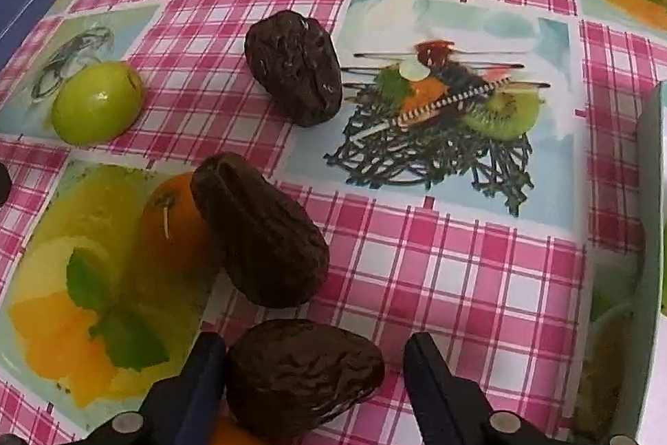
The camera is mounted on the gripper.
Am I right that the dark brown wrinkled fruit at column 272, row 250 is wider than 0.061 m? -> No
The dark brown wrinkled fruit at column 272, row 250 and the green fruit at column 97, row 104: which is further from the camera? -> The green fruit
